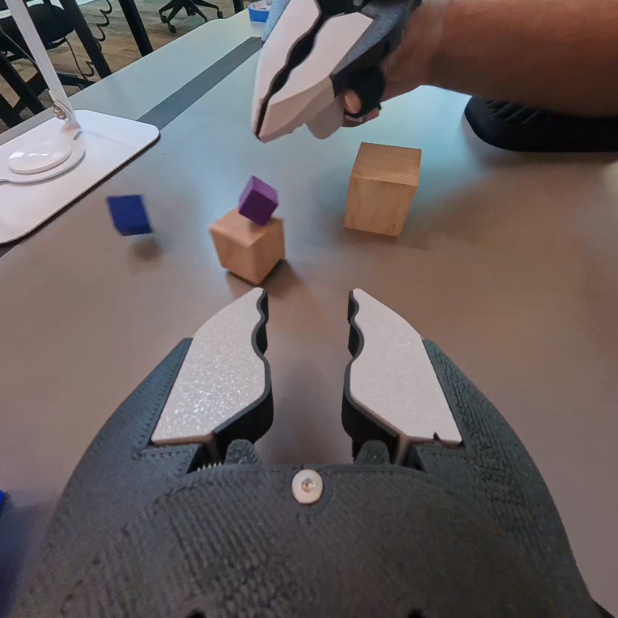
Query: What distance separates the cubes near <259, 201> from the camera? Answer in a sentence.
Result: I'd estimate 168 mm.
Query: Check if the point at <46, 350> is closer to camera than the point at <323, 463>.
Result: no
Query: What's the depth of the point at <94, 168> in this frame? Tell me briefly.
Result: Roughly 290 mm from the viewpoint.
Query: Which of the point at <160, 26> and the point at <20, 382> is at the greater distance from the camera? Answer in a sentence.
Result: The farther one is the point at <160, 26>.
